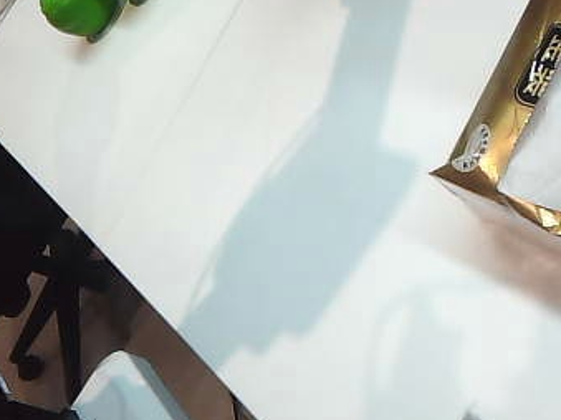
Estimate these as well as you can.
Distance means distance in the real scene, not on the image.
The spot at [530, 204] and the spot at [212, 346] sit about 26.9 centimeters from each other.
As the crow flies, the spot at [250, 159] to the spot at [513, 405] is 27.8 centimeters.
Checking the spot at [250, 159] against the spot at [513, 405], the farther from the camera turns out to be the spot at [250, 159].
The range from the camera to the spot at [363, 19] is 53.3 centimeters.
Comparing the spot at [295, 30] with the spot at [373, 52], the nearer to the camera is the spot at [373, 52].
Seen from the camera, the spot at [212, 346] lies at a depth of 51.9 centimeters.
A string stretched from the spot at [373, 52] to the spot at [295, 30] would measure 9.9 centimeters.
